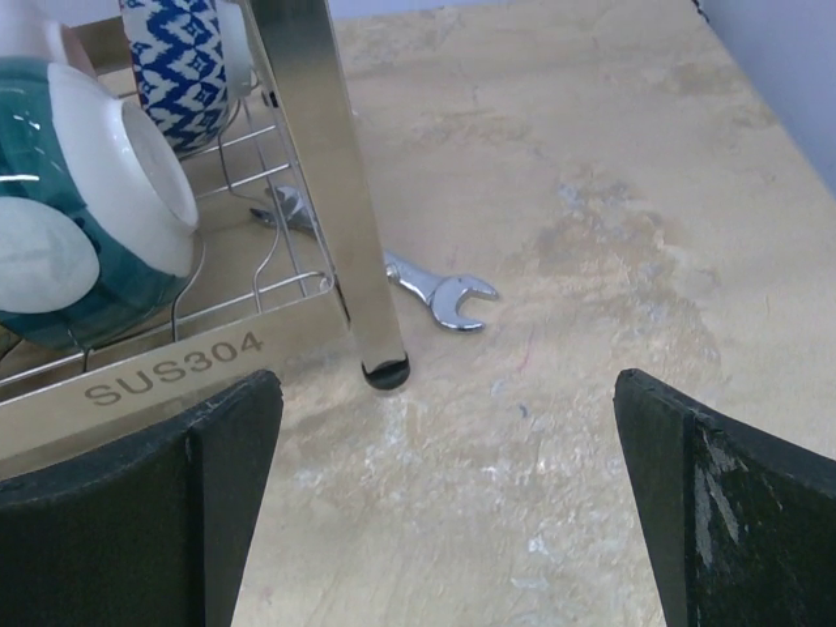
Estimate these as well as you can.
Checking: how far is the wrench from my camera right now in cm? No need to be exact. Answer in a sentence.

It's roughly 30 cm from the lens.

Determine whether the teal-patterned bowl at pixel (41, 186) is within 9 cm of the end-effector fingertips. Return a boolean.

False

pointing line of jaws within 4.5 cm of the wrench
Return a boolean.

False

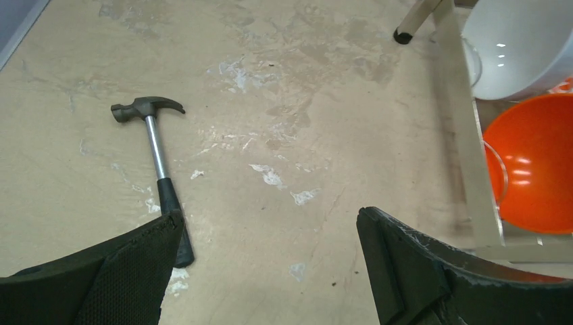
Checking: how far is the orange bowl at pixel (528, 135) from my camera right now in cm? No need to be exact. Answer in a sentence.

It's roughly 25 cm from the lens.

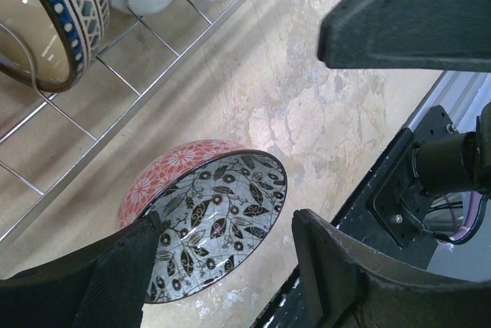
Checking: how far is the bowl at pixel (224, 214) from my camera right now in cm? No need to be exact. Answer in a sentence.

It's roughly 21 cm from the lens.

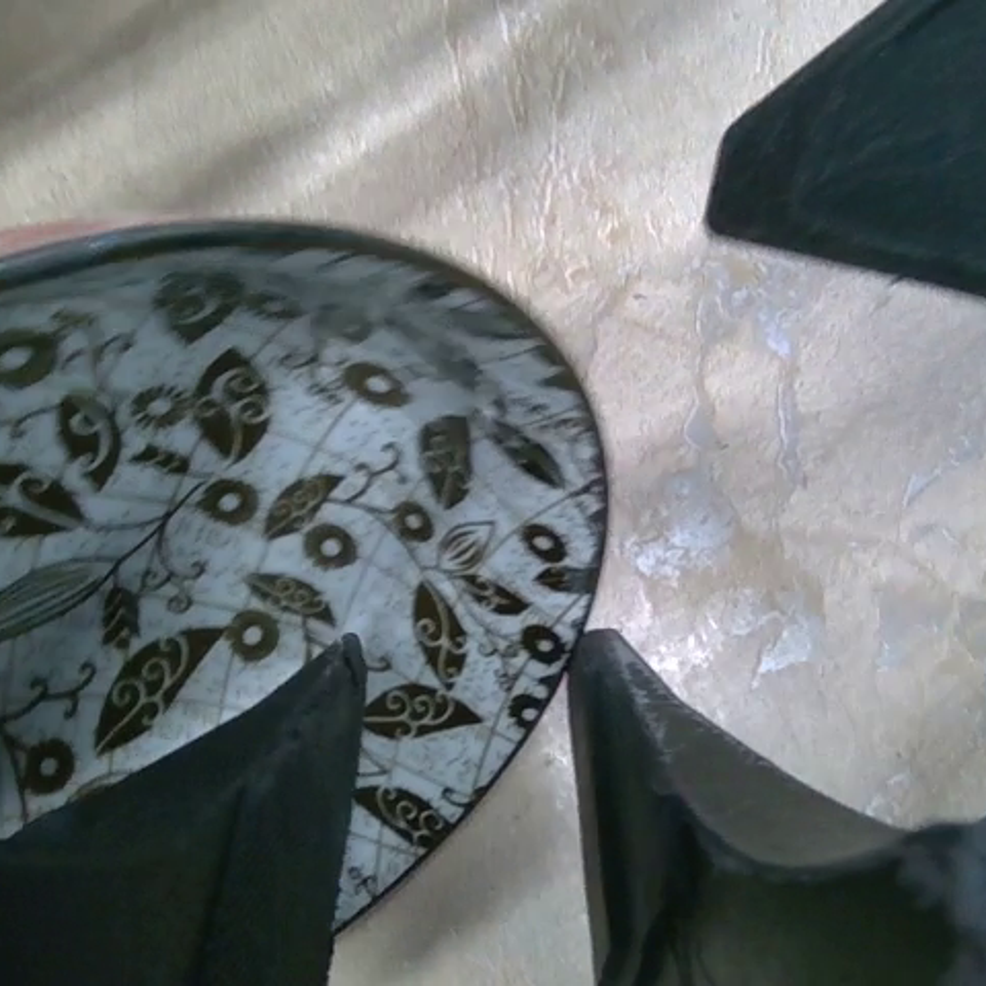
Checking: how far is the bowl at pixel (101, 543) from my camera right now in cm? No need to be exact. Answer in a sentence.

It's roughly 12 cm from the lens.

